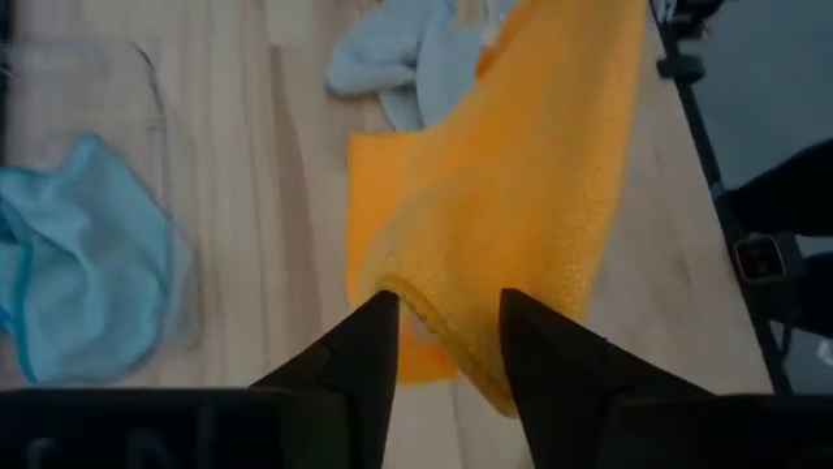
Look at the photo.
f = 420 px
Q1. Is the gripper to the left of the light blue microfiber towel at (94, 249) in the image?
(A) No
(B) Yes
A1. A

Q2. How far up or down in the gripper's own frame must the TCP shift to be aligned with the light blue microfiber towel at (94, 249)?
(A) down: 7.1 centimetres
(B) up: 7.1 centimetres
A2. A

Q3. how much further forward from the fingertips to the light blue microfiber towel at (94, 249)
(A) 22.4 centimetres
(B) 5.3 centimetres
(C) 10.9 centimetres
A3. A

